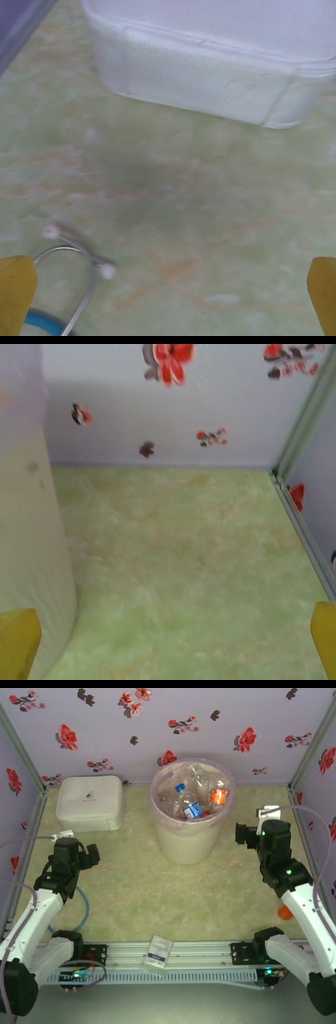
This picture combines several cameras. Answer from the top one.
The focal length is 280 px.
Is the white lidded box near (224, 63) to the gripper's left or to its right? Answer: right
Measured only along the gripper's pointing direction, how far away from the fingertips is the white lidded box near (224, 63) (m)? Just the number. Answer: 0.190
